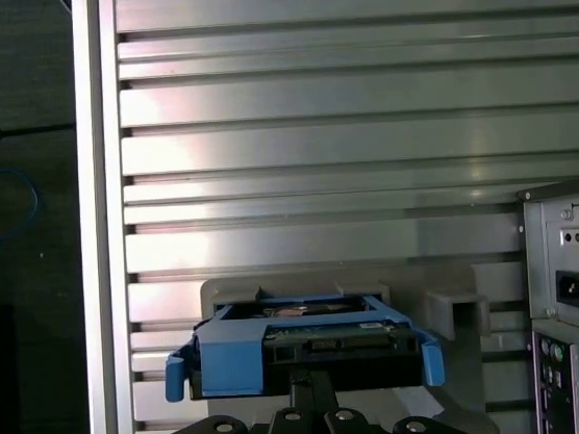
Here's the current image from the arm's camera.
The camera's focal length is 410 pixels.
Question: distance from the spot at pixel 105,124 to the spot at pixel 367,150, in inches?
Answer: Measured point to point, the spot at pixel 105,124 and the spot at pixel 367,150 are 8.4 inches apart.

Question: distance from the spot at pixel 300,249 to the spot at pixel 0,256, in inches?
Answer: Measured point to point, the spot at pixel 300,249 and the spot at pixel 0,256 are 44.7 inches apart.

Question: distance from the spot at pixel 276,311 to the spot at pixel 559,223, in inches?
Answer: Measured point to point, the spot at pixel 276,311 and the spot at pixel 559,223 are 8.6 inches apart.

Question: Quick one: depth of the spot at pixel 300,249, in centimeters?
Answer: Relative to the camera, the spot at pixel 300,249 sits at a depth of 33.0 centimeters.

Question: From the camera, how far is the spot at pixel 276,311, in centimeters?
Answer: The spot at pixel 276,311 is at a depth of 26.1 centimeters.

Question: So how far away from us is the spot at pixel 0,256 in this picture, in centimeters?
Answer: The spot at pixel 0,256 sits 112.3 centimeters from the camera.

